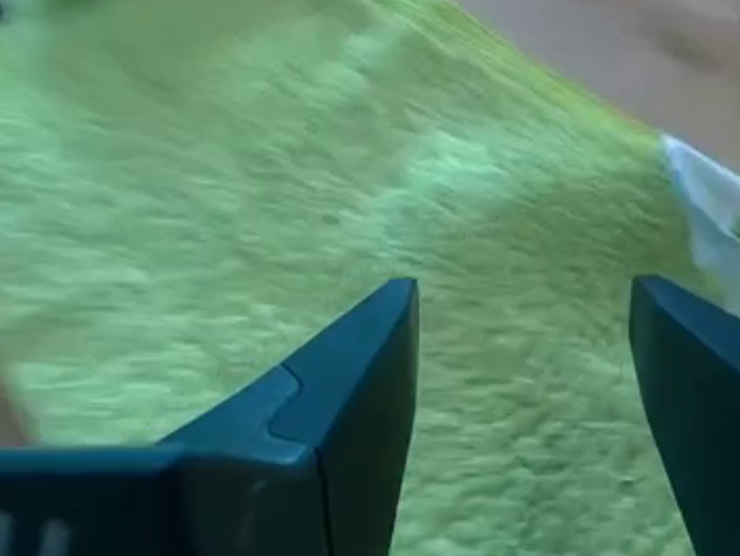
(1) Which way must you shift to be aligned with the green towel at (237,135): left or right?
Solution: left
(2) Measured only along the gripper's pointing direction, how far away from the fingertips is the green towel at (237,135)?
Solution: 8.6 cm
